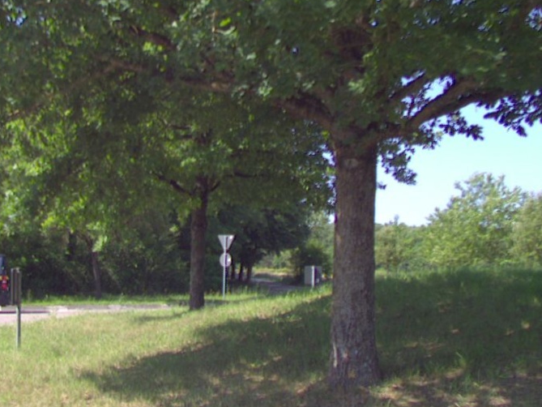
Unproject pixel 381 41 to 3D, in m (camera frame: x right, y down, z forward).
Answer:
(0.68, -1.00, 5.48)

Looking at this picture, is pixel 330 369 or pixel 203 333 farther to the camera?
pixel 203 333

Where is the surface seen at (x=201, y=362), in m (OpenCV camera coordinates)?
(-0.78, 1.73, 9.01)

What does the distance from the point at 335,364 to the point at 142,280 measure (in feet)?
102

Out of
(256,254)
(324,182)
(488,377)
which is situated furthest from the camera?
(256,254)

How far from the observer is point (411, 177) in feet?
47.6

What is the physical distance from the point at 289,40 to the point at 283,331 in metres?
5.43

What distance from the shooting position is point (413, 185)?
48.1ft

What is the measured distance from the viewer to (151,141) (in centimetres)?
1034

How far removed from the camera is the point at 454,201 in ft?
165

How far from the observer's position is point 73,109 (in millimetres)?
8202

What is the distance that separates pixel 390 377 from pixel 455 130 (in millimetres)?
2158

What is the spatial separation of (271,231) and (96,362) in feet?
188

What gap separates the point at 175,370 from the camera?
347 inches

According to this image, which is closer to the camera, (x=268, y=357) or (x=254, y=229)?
(x=268, y=357)

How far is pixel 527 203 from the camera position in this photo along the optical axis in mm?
48419

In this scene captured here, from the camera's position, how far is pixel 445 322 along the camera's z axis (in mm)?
8757

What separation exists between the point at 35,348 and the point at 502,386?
7.05m

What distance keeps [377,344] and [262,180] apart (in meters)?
9.52

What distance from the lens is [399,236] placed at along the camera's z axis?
69.0m

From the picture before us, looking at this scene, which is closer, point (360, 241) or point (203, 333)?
point (360, 241)

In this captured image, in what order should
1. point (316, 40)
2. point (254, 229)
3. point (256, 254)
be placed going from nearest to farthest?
point (316, 40)
point (254, 229)
point (256, 254)

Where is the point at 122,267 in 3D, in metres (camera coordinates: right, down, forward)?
(-6.99, 2.91, 37.60)
